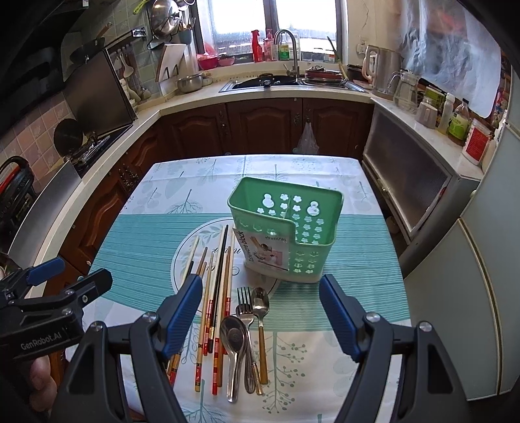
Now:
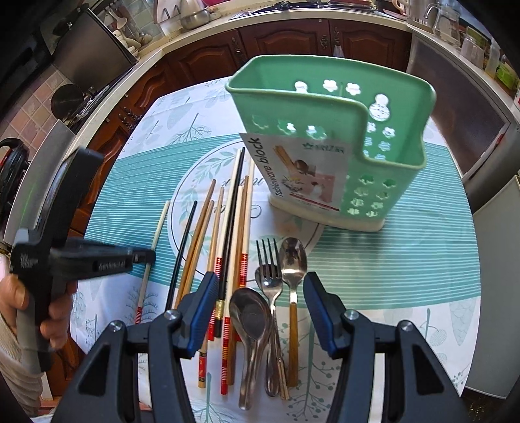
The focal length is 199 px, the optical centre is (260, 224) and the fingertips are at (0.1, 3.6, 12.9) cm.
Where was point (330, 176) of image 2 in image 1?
[279, 251]
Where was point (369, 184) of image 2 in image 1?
[302, 255]
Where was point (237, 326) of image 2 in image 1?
[224, 343]
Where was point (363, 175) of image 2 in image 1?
[298, 251]
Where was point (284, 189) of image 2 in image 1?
[254, 257]
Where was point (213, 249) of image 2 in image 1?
[207, 294]
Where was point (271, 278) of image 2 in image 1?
[246, 312]
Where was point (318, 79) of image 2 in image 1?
[277, 193]
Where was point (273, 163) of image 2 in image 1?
[249, 244]
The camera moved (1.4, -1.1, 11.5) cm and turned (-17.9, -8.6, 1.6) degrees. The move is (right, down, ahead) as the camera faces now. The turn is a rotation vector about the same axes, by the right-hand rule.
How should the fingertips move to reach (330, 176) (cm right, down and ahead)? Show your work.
In image 1: (279, 251)
Lens distortion: too large to triangulate
Depth by eye: about 12.5 cm
Right of the camera: about 4.6 cm
Down from the camera: about -3.2 cm
From the fingertips = (right, down, depth) - fingertips = (4.6, -3.2, 12.5) - (0.1, 3.6, 12.9) = (4.5, -6.8, -0.4) cm
Between the fingers? no
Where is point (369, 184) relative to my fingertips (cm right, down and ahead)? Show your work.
In image 1: (302, 255)
Lens distortion: too large to triangulate
Depth by eye: about 12.0 cm
Right of the camera: about 7.4 cm
Down from the camera: about -2.7 cm
From the fingertips = (right, down, depth) - fingertips = (7.4, -2.7, 12.0) - (0.1, 3.6, 12.9) = (7.3, -6.3, -0.9) cm
Between the fingers? no
